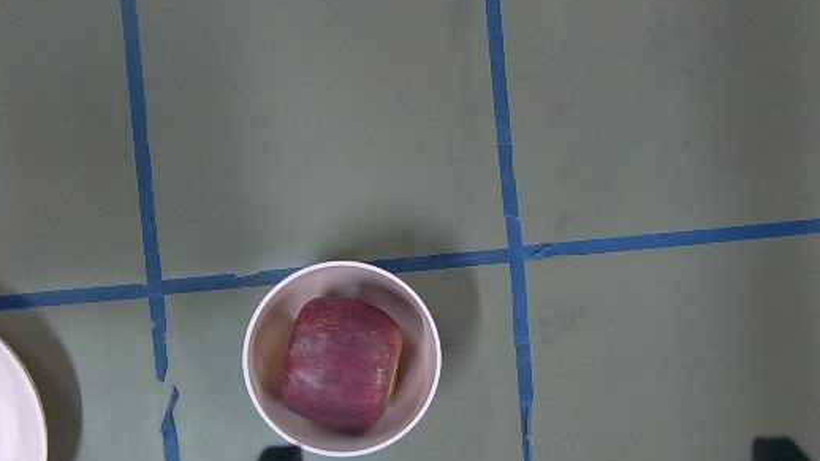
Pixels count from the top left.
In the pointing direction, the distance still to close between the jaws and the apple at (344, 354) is 28.0 centimeters.
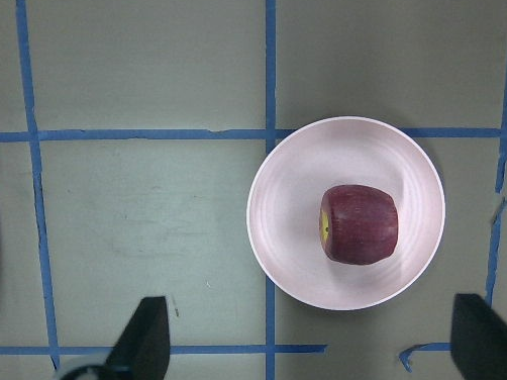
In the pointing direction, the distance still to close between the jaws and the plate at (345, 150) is 33.1 centimeters.
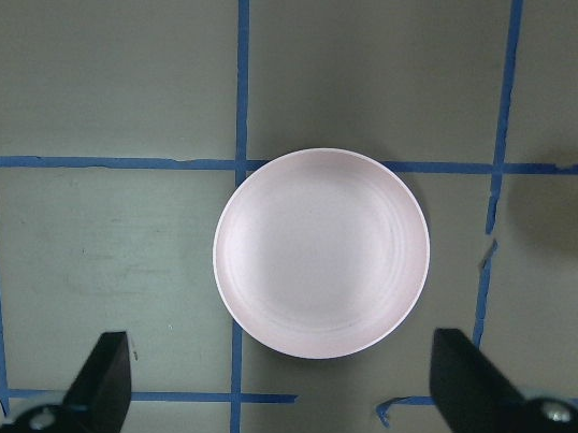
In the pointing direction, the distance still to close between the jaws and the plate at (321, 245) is 31.9 centimeters.
